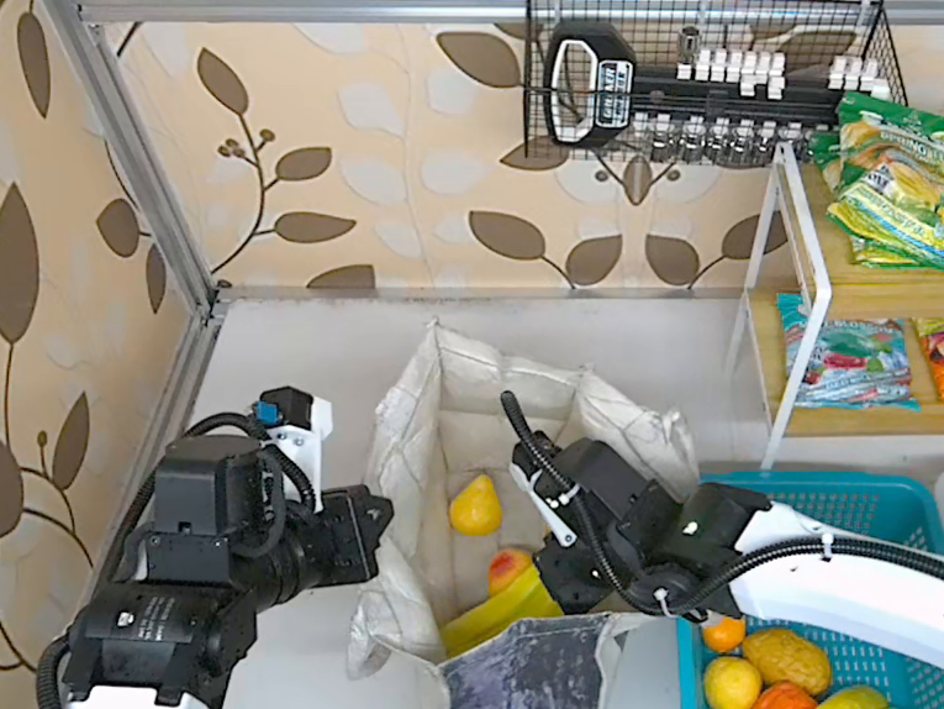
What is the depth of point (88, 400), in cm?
101.2
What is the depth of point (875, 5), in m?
0.91
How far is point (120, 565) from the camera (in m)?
0.61
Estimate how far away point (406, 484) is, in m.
0.79
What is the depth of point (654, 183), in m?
1.14
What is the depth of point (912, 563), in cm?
52.9
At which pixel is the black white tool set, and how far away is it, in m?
(597, 88), 0.850 m
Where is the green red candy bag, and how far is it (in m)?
(854, 364), 0.901 m
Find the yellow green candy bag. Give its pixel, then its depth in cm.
(910, 184), 76.6 cm
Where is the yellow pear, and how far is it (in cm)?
(731, 683), 84.6 cm
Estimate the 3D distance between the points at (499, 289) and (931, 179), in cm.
59.9
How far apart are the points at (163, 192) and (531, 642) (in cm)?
78.0
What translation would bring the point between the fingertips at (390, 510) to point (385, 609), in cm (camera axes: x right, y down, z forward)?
0.7, 6.8, -5.1
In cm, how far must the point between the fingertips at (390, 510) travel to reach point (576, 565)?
15.9
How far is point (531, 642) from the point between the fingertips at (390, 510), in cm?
16.0
